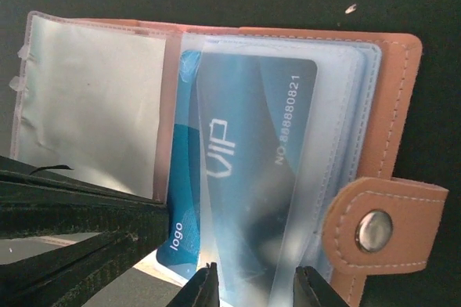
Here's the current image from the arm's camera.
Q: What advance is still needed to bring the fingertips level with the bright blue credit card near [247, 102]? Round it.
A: 3cm.
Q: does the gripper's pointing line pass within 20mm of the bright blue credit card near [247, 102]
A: No.
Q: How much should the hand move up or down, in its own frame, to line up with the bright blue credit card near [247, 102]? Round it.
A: Up: 5cm.
